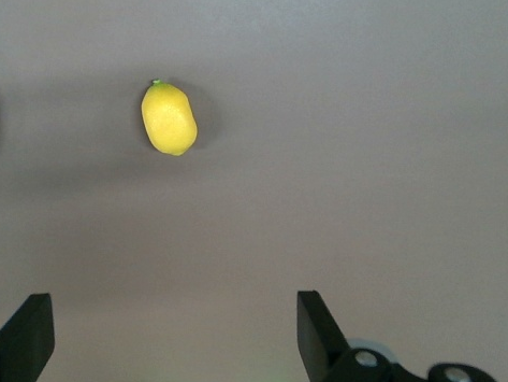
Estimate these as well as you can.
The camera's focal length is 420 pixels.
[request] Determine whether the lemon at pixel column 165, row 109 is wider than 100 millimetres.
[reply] no
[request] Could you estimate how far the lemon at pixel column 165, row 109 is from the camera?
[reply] ~47.2 centimetres
